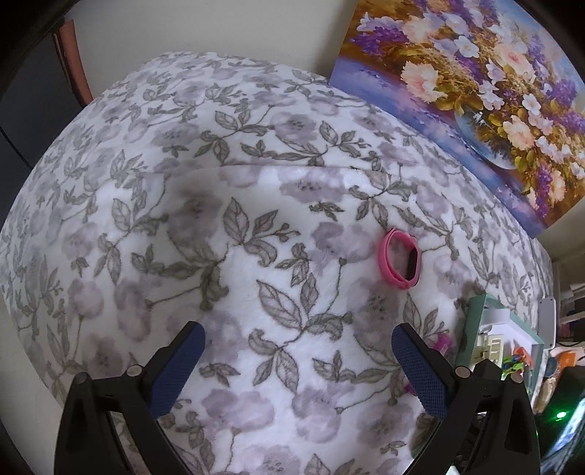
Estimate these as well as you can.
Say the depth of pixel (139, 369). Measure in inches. 2.5 inches
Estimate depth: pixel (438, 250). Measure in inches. 9.6 inches
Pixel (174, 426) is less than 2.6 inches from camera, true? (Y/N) N
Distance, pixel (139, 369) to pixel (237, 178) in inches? 8.3 inches
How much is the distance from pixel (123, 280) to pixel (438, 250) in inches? 14.4 inches
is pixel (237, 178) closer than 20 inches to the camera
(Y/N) Y
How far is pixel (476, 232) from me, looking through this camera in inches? 10.6 inches
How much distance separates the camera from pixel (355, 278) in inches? 8.7 inches
